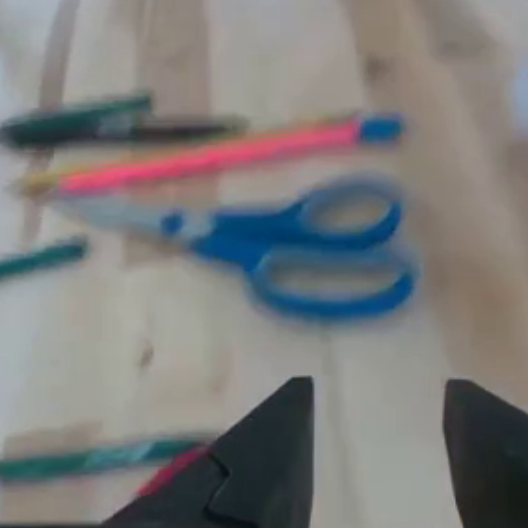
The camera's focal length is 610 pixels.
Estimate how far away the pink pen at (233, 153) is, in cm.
31.2
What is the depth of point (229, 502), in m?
0.063
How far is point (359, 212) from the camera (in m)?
0.283
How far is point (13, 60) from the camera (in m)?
0.386
